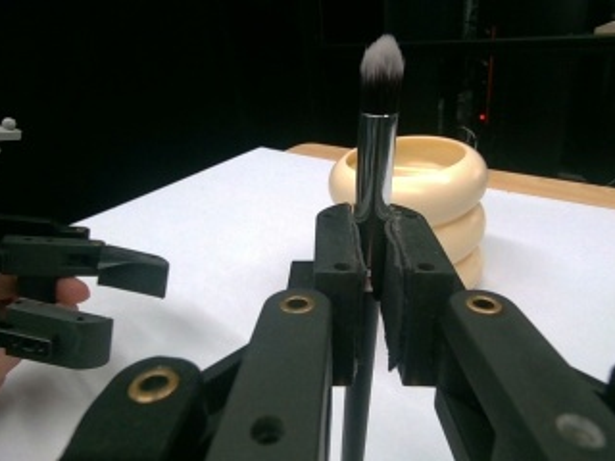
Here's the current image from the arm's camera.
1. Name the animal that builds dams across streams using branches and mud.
The beaver
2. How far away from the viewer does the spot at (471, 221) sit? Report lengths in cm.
25.4
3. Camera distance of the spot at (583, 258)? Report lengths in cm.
30.3
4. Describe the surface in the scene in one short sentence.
A white sheet covers most of a table with a wooden edge.
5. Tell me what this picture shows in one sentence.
A black gripper holds a slim brush upright in front of a cream-coloured ringed object on a white surface, with another gripper and part of a hand at the left.
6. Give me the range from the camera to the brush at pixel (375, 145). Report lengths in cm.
9.3
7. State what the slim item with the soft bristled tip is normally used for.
Applying makeup
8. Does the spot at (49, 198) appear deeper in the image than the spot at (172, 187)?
Yes
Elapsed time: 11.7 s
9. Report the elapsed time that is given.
11.7 seconds
